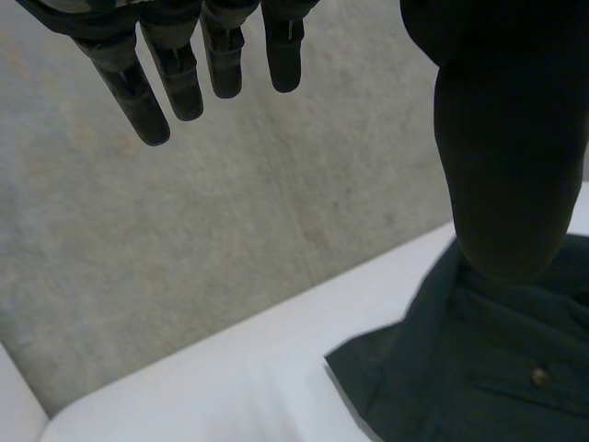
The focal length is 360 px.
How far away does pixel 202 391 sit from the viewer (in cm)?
55.5

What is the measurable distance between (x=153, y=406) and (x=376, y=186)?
1.941 feet

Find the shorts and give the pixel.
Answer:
[479, 369]

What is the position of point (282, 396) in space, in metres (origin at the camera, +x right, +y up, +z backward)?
(-0.017, -0.234, -0.488)

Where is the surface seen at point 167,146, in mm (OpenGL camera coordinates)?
(-230, 140, -651)

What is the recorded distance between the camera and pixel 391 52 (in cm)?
75.6

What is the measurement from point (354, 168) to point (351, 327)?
343 millimetres

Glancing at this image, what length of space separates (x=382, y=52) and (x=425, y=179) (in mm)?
292

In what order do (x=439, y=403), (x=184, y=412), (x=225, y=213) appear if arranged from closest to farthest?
1. (x=439, y=403)
2. (x=184, y=412)
3. (x=225, y=213)

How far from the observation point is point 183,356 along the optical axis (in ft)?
2.227

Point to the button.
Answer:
(540,376)

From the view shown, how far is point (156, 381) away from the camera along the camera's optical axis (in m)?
0.627

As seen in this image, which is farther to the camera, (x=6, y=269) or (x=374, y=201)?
(x=374, y=201)

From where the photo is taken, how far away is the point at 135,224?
2.142ft

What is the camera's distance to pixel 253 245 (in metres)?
0.726

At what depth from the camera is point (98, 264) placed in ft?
2.110

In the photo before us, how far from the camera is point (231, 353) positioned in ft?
2.090

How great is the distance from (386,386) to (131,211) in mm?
512

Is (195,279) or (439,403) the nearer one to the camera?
(439,403)
